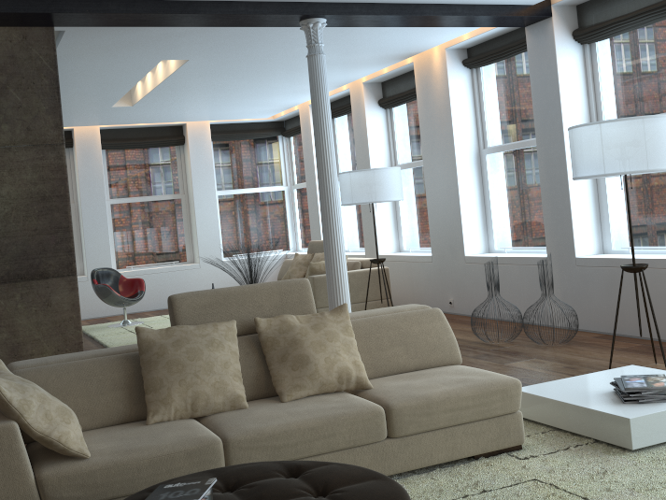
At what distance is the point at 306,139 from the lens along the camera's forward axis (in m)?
13.0

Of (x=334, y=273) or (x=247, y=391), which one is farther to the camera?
(x=334, y=273)

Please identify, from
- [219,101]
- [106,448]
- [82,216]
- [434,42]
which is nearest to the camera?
[106,448]

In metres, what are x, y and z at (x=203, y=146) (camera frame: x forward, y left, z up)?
(13.62, 2.16, 1.72)

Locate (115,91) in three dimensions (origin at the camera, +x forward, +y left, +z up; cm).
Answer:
(978, 261, 191)

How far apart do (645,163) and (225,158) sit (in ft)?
31.4

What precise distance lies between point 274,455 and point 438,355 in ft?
4.33

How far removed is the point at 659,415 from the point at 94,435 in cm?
266

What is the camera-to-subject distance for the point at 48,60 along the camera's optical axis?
615 centimetres

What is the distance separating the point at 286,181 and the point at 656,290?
862 cm

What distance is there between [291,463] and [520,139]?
6.34 metres

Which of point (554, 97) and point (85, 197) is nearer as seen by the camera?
point (554, 97)

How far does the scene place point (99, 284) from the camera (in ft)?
36.5

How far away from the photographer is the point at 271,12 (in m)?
6.45

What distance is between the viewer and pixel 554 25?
300 inches

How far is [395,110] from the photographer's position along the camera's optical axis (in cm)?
1110

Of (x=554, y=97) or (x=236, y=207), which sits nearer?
(x=554, y=97)

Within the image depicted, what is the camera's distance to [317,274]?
31.9ft

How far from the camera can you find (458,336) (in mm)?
8018

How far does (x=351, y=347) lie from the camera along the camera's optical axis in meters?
4.30

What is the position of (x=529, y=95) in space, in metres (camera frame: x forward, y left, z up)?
(8.60, -2.03, 1.60)

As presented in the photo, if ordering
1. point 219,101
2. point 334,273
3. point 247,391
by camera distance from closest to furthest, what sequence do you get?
point 247,391 < point 334,273 < point 219,101

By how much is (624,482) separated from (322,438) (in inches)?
51.3
